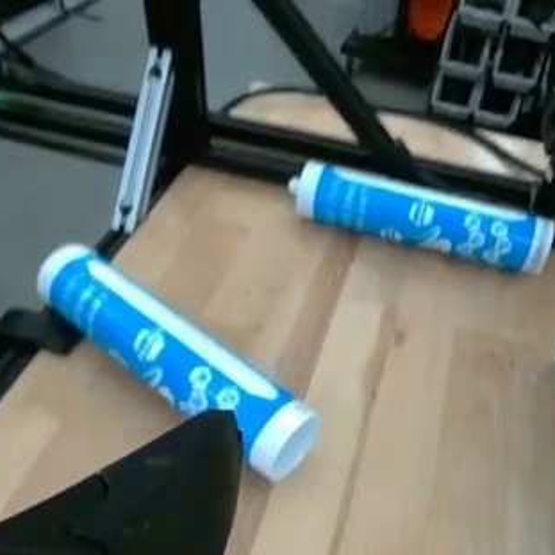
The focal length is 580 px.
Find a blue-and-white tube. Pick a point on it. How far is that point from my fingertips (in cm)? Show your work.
Where the fingertips would meet: pixel (409, 420), depth ≈ 10.9 cm
Blue-and-white tube: pixel (186, 366), depth ≈ 34.5 cm
Ahead = object depth − fingertip depth = 34.5 − 10.9 = 23.6 cm
Right of the fingertips ≈ -11.0 cm
Down from the fingertips ≈ 0.8 cm
Distance = √(ahead² + right² + down²) = √(23.6² + (-11.0)² + 0.8²) = 26.0 cm
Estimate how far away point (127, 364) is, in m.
0.36
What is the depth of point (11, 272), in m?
1.51
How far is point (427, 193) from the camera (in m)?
0.48
